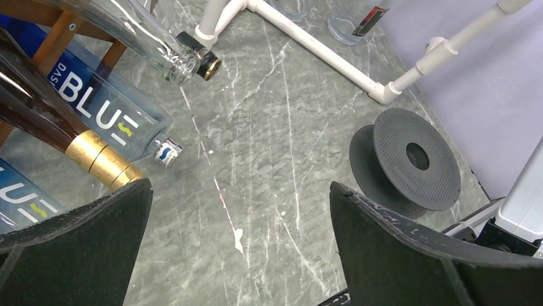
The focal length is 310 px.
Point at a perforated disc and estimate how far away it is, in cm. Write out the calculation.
Position in the image: (414, 154)
Edge pixels: (384, 111), (448, 207)
Apparent size = sqrt((448 - 384)^2 + (207 - 111)^2) = 115 px
Actual size: about 19.5 cm
Depth = focal length * actual size / apparent size = 310 * 19.5 / 115 = 52.6 cm
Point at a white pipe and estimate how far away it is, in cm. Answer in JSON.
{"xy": [214, 8], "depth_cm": 45.3}
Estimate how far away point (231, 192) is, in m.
0.45
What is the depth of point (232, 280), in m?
0.40
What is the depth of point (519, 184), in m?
0.42
